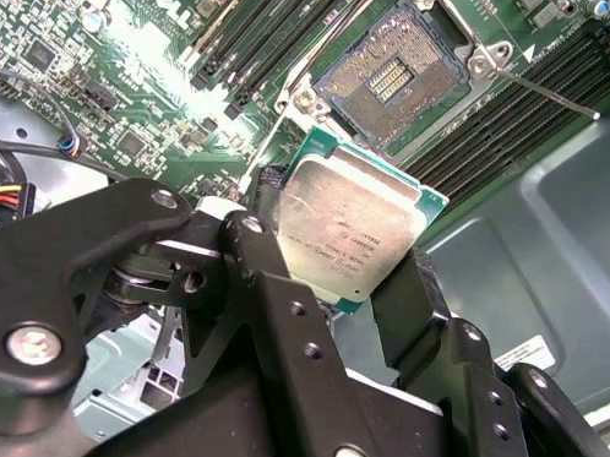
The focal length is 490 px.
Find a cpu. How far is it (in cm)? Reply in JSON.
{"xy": [349, 228], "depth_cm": 14.5}
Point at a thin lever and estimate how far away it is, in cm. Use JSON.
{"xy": [545, 92], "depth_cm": 20.8}
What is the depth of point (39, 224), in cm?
8.4
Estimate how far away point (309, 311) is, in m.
0.093
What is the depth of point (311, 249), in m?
0.148
